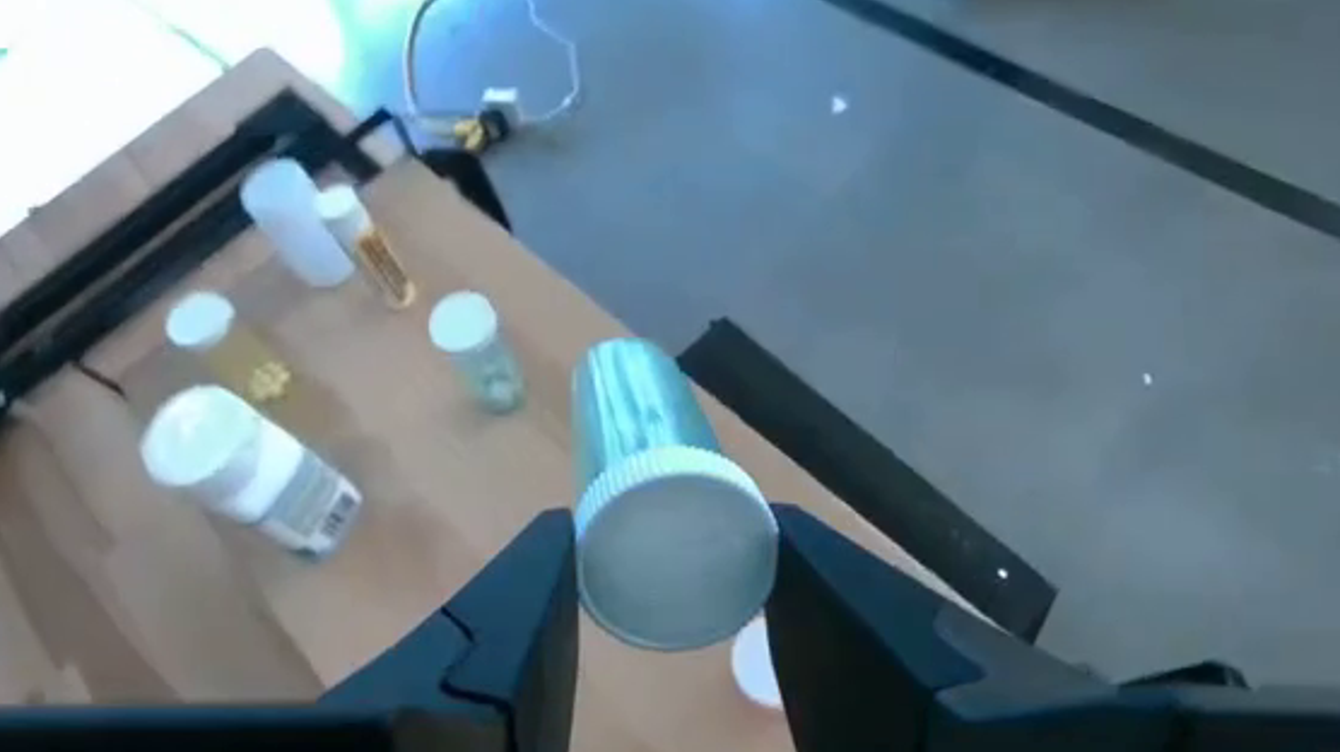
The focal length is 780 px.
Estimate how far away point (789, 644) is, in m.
0.09
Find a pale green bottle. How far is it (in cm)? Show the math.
Pixel: (644, 476)
Edges: (577, 494), (760, 494)
Apparent size = 760 − 577 = 183 px
Actual size ≈ 2.3 cm
Depth = focal length × actual size / apparent size = 780 × 2.3 / 183 = 9.8 cm
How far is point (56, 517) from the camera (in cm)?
54.7
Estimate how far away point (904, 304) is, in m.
1.46
